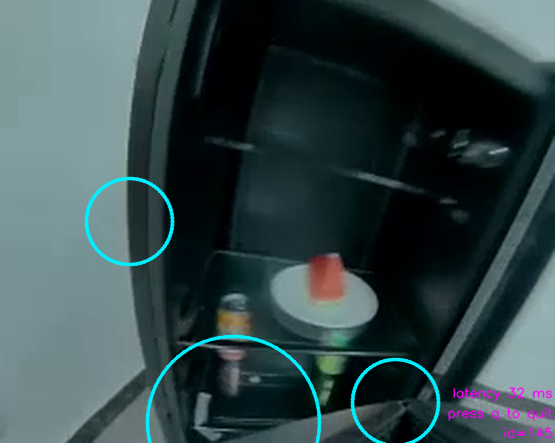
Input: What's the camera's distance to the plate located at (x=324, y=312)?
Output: 42.9 centimetres
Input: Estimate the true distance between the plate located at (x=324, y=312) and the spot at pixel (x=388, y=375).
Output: 16.1 centimetres
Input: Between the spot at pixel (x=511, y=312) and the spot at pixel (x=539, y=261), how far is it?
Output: 6.8 centimetres
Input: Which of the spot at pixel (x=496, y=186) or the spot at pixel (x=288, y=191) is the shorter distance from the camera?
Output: The spot at pixel (x=496, y=186)
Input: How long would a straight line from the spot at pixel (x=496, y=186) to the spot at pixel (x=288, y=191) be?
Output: 37.4 centimetres
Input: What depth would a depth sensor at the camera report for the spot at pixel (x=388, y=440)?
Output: 8.0 centimetres
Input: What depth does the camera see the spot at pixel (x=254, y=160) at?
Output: 56.6 centimetres
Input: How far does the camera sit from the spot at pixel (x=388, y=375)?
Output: 44.0 centimetres
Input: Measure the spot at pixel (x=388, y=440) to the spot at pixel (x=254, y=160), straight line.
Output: 52.3 centimetres
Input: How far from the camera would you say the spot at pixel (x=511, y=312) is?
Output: 25.0 centimetres
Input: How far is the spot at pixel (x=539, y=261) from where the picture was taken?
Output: 22.3 centimetres
